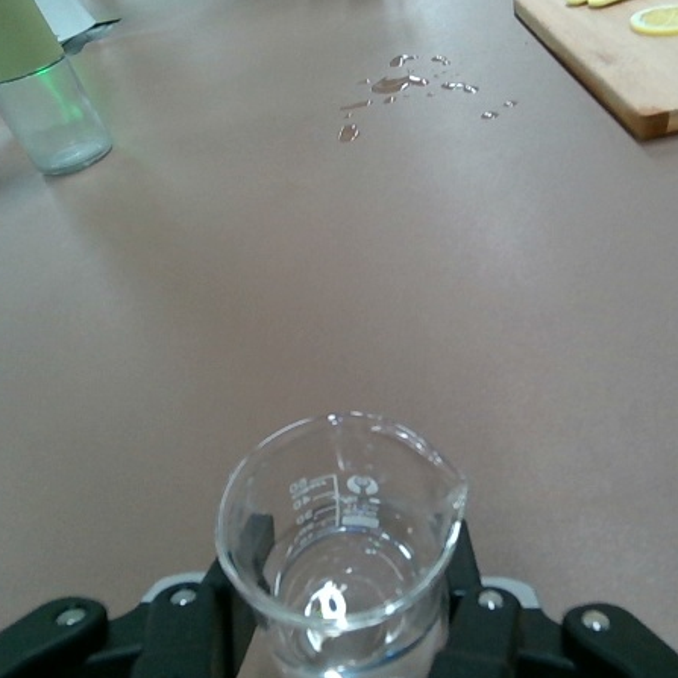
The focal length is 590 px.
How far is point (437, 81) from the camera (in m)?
0.510
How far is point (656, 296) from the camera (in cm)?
26.4
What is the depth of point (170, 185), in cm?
45.9
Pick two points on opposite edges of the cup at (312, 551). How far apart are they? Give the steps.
Real span: about 5.2 cm
Opposite edges: (216, 538), (444, 571)
Span in pixels = sqrt((444 - 216)^2 + (571 - 538)^2) = 230 px
